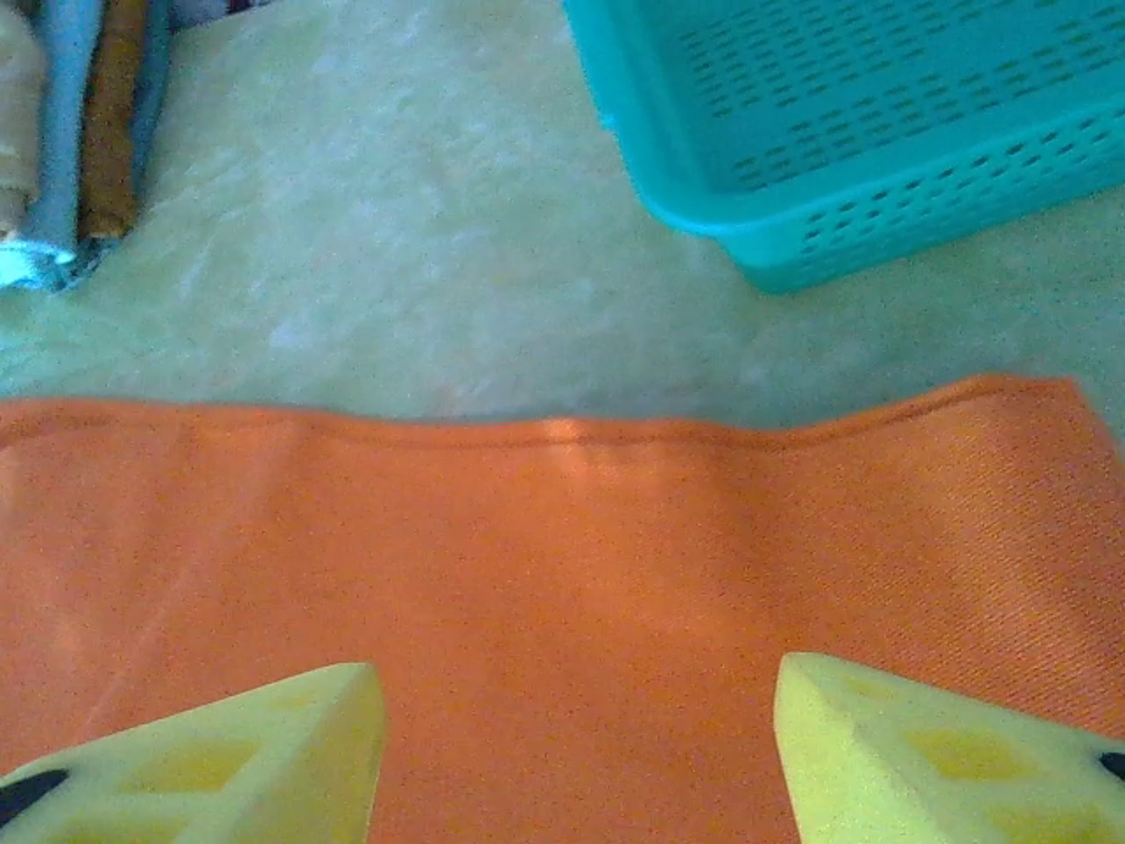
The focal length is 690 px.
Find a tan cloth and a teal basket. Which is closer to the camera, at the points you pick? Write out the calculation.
Tan cloth: at (108, 203), depth ≈ 44.0 cm
Teal basket: at (834, 139), depth ≈ 32.1 cm
Depths: 32.1 < 44.0
Closer: teal basket
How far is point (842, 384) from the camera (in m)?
0.279
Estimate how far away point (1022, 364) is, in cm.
26.0
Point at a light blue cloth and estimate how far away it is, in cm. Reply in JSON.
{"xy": [44, 259], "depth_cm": 41.9}
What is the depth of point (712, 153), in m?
0.338
